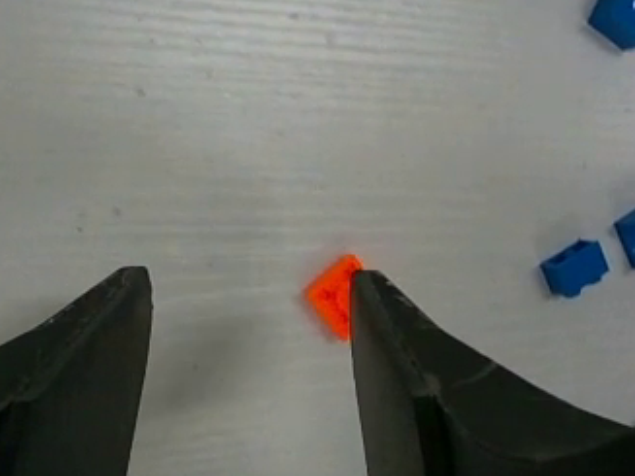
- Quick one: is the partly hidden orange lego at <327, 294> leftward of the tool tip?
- no
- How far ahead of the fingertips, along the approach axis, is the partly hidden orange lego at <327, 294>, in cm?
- About 2.1 centimeters.
